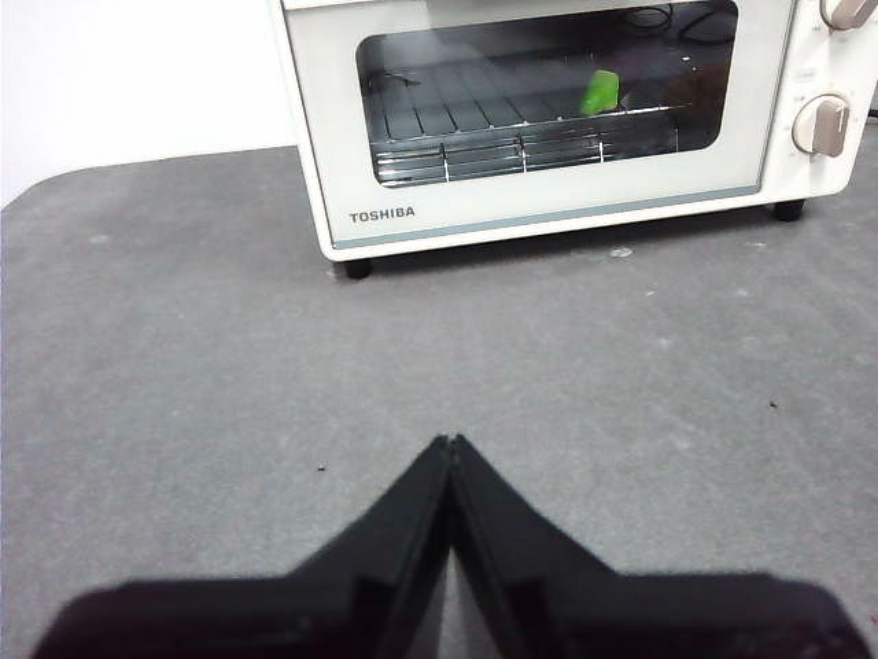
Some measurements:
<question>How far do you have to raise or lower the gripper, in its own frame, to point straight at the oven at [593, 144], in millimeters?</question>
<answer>up 43 mm</answer>
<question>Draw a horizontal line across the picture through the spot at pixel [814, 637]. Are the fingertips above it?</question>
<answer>yes</answer>
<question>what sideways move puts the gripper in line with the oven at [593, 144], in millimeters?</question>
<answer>right 90 mm</answer>
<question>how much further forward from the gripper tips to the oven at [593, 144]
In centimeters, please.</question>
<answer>30.8 cm</answer>
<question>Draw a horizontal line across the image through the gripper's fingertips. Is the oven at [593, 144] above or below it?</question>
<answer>above</answer>
